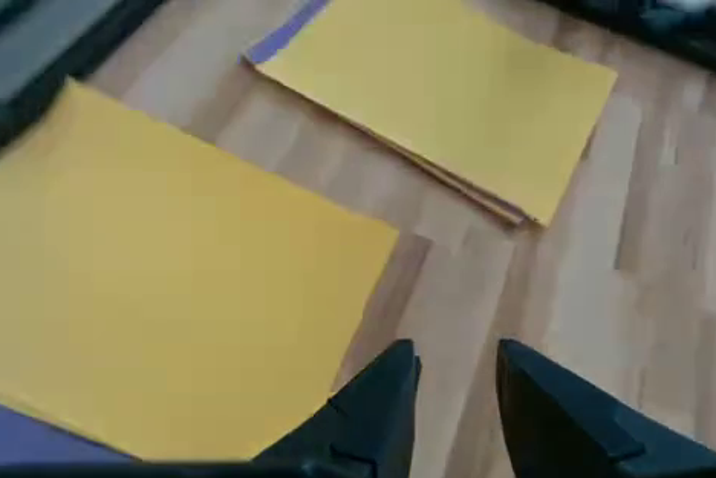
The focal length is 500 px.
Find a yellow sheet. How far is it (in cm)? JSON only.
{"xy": [147, 281], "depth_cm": 35.7}
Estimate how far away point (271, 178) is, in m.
0.418
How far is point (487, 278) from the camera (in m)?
0.417
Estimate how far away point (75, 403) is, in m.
0.314
